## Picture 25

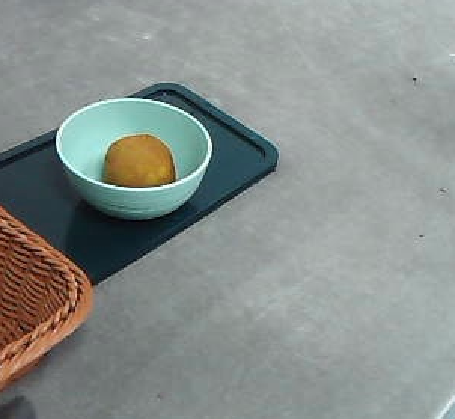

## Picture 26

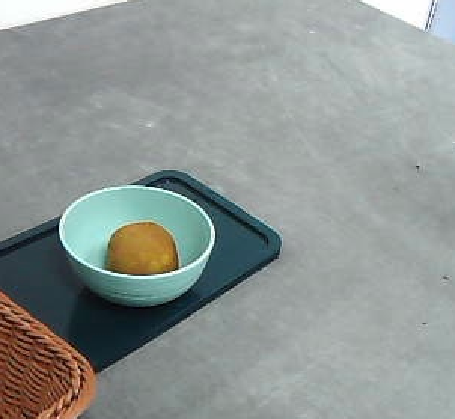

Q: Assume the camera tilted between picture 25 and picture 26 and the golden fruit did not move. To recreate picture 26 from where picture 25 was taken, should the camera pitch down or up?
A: up
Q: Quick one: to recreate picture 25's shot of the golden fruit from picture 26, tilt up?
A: no
